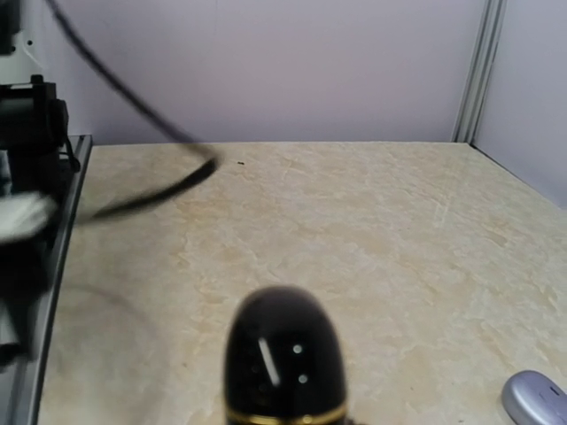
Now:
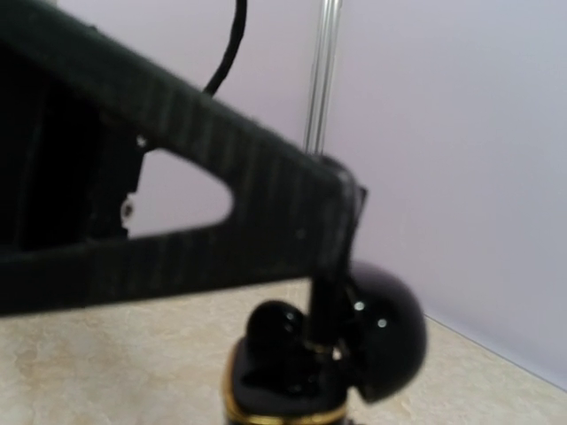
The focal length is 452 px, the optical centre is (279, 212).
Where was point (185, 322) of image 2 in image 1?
[339, 187]
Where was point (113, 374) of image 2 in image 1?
[265, 220]
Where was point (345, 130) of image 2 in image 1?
[523, 23]
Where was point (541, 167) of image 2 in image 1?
out of view
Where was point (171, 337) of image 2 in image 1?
[324, 198]
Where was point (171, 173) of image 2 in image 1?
[339, 48]
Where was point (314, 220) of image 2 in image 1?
moved
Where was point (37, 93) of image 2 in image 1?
out of view
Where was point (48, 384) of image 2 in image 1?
[202, 220]
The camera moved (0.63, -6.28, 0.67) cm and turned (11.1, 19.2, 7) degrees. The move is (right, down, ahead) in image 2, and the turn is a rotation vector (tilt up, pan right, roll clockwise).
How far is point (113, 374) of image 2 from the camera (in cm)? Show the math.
In image 1: (265, 220)
Lens distortion: too large to triangulate
Depth: about 48.3 cm
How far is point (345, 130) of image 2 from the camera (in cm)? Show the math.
In image 1: (523, 23)
Lens distortion: too large to triangulate
Depth: about 88.9 cm
